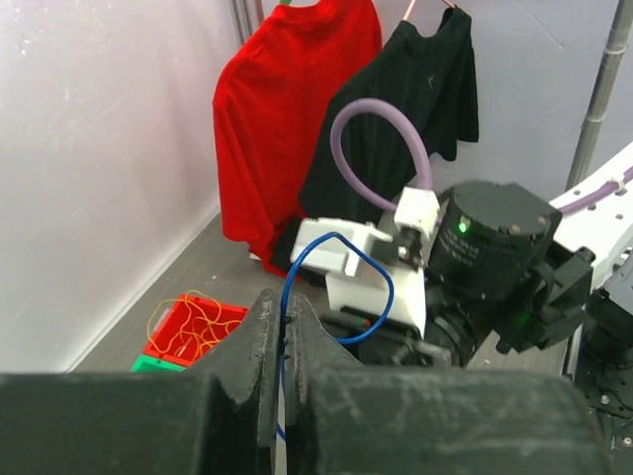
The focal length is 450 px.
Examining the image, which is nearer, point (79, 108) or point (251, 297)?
point (79, 108)

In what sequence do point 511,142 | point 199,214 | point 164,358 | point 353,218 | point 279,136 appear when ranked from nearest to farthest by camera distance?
point 353,218 → point 164,358 → point 279,136 → point 511,142 → point 199,214

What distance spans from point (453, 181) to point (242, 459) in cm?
97.2

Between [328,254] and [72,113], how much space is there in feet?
1.995

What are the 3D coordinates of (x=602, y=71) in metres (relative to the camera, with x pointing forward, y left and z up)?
(0.613, -0.374, 0.218)

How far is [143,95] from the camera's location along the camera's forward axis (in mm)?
770

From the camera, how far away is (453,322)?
0.921 feet

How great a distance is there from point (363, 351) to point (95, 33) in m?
0.667

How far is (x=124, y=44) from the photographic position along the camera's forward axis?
2.322ft

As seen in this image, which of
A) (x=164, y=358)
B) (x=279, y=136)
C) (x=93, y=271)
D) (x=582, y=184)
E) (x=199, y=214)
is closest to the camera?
(x=582, y=184)

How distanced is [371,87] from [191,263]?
1.753 ft

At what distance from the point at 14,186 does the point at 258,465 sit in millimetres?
693

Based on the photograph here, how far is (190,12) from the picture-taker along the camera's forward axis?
2.685ft

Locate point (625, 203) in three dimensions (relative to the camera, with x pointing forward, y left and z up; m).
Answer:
(0.340, -0.224, 0.025)

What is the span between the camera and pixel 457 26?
70.7cm

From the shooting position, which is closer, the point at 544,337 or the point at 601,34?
the point at 544,337

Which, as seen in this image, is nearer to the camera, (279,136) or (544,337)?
(544,337)

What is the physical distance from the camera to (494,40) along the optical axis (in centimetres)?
75.7

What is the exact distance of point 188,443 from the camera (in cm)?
3.1

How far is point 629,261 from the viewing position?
0.543m

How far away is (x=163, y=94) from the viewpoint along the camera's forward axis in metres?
0.808

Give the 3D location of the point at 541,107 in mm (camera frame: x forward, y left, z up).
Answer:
(797, -384, 223)

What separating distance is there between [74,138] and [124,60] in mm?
156
